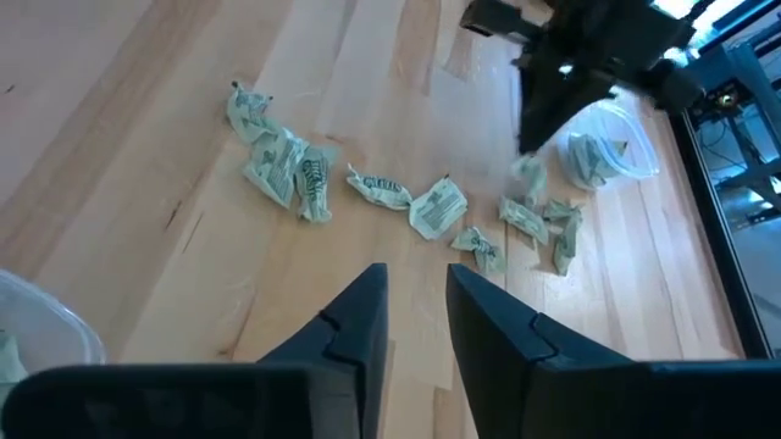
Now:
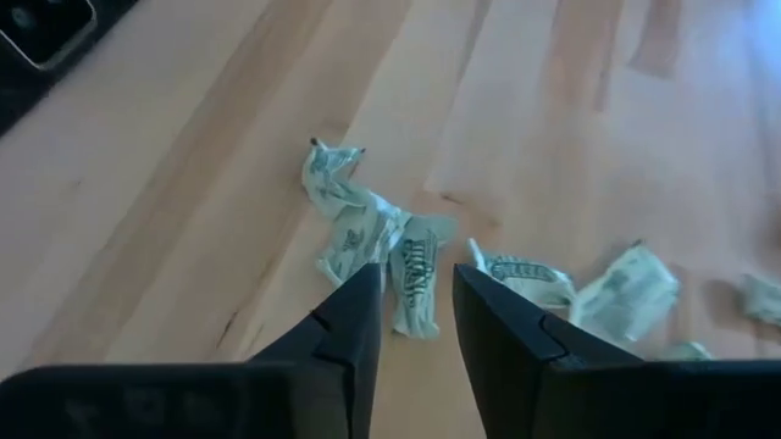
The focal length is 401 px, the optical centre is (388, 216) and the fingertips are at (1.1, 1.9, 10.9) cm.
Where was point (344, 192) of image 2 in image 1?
[262, 123]
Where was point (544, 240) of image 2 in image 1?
[394, 169]
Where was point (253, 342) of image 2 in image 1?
[196, 225]
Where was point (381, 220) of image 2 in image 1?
[289, 144]
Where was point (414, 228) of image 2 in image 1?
[311, 153]
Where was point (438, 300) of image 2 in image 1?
[328, 197]
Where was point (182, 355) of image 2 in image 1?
[138, 232]
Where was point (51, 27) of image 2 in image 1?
out of view
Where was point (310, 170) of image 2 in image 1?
[235, 103]
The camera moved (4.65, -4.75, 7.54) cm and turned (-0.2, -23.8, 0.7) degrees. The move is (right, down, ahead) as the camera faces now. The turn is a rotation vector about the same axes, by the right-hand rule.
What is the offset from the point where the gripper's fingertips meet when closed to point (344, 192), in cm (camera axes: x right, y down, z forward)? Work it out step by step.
Match in image 1: (262, 123)
Lens distortion: small
With the camera's turn undone = (262, 123) rotated by (0.2, 23.8, -0.7) degrees = (432, 126)
Parallax in x = 432 - 344 = 88 px
Pixels from centre = 432 - 388 = 44 px
Depth = (focal length * move right - pixels from centre * move ahead) / parallax = (401 * 4.65 - 44 * 7.54) / 88 = (1864.65 - 331.76) / 88 = 1532.89 / 88 = 17.4 cm
Right of the camera = (x - centre x) * depth / focal length = (344 - 388) * 17.4 / 401 = -1.9 cm
Down from the camera = (y - centre y) * depth / focal length = (192 - 216) * 17.4 / 401 = -1.0 cm
Offset = (right, down, depth) - fingertips = (-1.9, -1.0, 17.4) - (1.1, 1.9, 10.9) = (-3.0, -2.9, 6.5) cm
Would closing now pinch that exact spot? no
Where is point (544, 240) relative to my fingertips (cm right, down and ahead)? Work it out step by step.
Match in image 1: (394, 169)
Lens distortion: small
With the camera's turn undone = (394, 169) rotated by (0.2, 23.8, -0.7) degrees = (571, 162)
Parallax in y = 162 - 240 = -78 px
Pixels from centre = 162 - 216 = -54 px
Depth = (focal length * move down - pixels from centre * move ahead) / parallax = (401 * (-4.75) - (-54) * 7.54) / (-78) = (-1904.75 - (-407.16)) / (-78) = -1497.59 / (-78) = 19.2 cm
Right of the camera = (x - centre x) * depth / focal length = (544 - 388) * 19.2 / 401 = 7.5 cm
Down from the camera = (y - centre y) * depth / focal length = (240 - 216) * 19.2 / 401 = 1.1 cm
Offset = (right, down, depth) - fingertips = (7.5, 1.1, 19.2) - (1.1, 1.9, 10.9) = (6.4, -0.8, 8.3) cm
Would closing now pinch that exact spot? no
